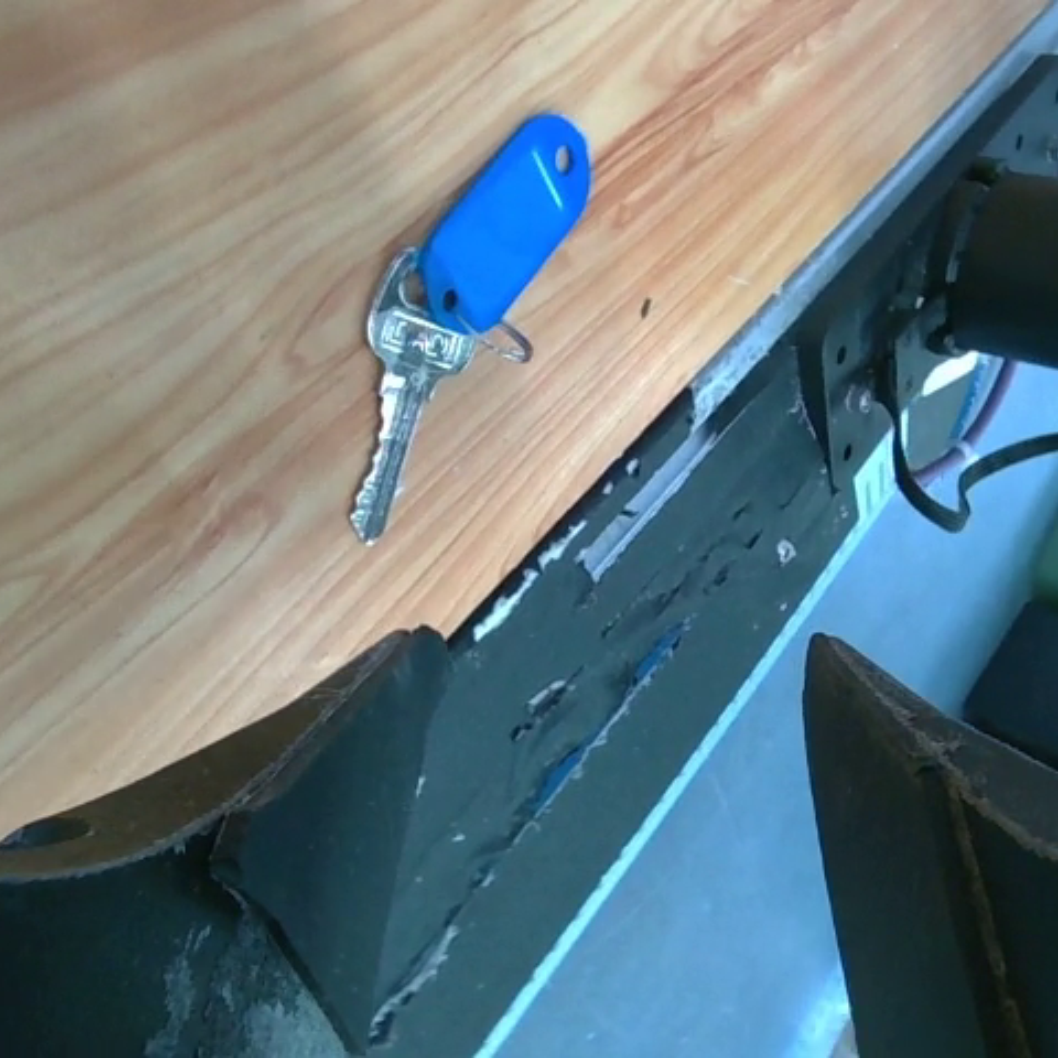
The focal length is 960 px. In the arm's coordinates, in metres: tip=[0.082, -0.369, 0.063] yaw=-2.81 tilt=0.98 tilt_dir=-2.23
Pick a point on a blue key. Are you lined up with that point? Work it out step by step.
Blue key: pixel (503, 230)
Spot straight below the gripper: (379, 550)
Offset right in the picture ≈ 0.029 m
Offset up in the picture ≈ 0.057 m
Picture right, in the arm's axes = (cos(yaw), sin(yaw)) = (cos(-2.81), sin(-2.81)) = (-0.946, -0.326)
Picture up, in the arm's axes = (-sin(yaw), cos(yaw)) = (0.326, -0.946)
Move = offset right × picture right + offset up × picture up = 0.029 × (-0.946, -0.326) + 0.057 × (0.326, -0.946) = (-0.009, -0.063) m
Target = tip + move = (0.082, -0.369) + (-0.009, -0.063) = (0.073, -0.432) m
Distance to move = √((-0.009)² + (-0.063)²) = 0.064 m
Lined up (within 0.02 m)? 0.064 ≥ 0.02, so no
